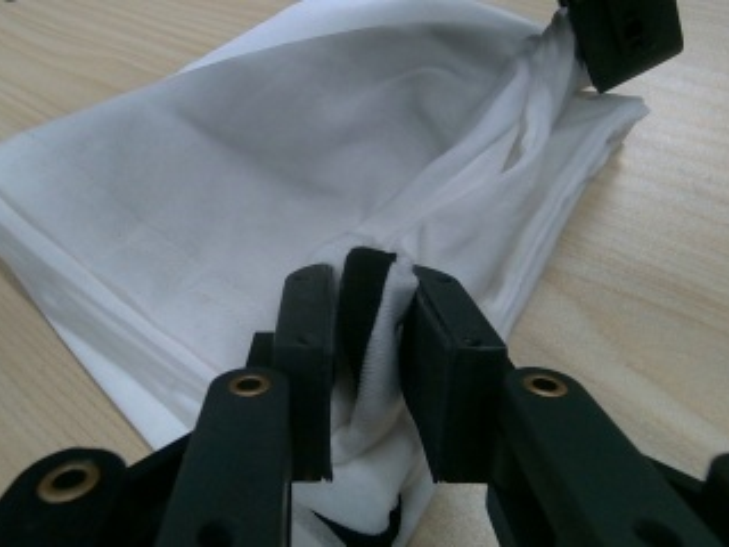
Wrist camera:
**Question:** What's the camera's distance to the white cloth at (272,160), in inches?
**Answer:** The depth is 6.6in.

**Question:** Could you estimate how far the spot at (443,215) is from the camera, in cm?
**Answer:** 13.3cm.

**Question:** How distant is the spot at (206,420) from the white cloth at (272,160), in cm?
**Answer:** About 12.3cm, straight-line.

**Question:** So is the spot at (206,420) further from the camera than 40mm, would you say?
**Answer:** yes

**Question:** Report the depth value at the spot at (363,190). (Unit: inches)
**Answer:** 6.4in from the camera.

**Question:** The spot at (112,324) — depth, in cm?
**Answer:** Looks like 12.9cm.

